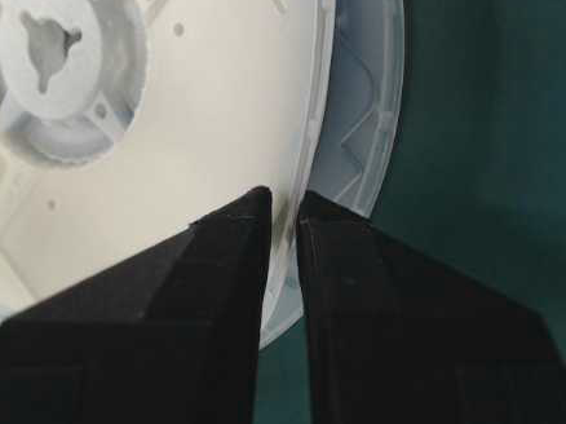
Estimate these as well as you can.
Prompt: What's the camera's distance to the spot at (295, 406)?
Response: 188 mm

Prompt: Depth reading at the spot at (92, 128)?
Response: 203 mm

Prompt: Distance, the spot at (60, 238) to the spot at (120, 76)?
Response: 44 mm

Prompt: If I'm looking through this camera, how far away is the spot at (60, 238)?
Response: 211 mm

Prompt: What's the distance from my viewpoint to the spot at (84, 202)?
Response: 205 mm

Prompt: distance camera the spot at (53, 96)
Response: 204 mm

